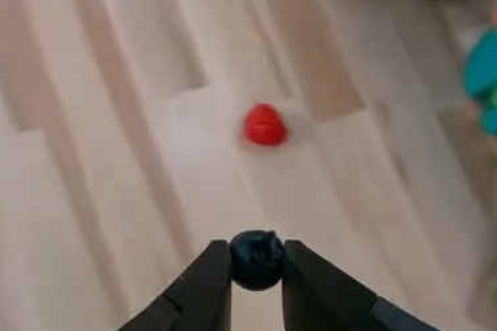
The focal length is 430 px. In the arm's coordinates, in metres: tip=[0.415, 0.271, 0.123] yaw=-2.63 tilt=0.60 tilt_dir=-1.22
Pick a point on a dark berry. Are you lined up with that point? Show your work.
Dark berry: pixel (257, 261)
Spot straight below the gripper: (263, 263)
Offset right in the image ≈ -0.003 m
Offset up in the image ≈ 0.001 m
Image right, in the arm's axes = (cos(yaw), sin(yaw)) = (cos(-2.63), sin(-2.63)) = (-0.872, -0.490)
Image up, in the arm's axes = (-sin(yaw), cos(yaw)) = (0.490, -0.872)
Move = offset right × image right + offset up × image up = -0.003 × (-0.872, -0.490) + 0.001 × (0.490, -0.872) = (0.003, 0.001) m
New position = tip + move = (0.415, 0.271) + (0.003, 0.001) = (0.418, 0.272) m
Distance to move = √(0.003² + 0.001²) = 0.003 m
Lined up (within 0.02 m)? 0.003 < 0.02, so yes
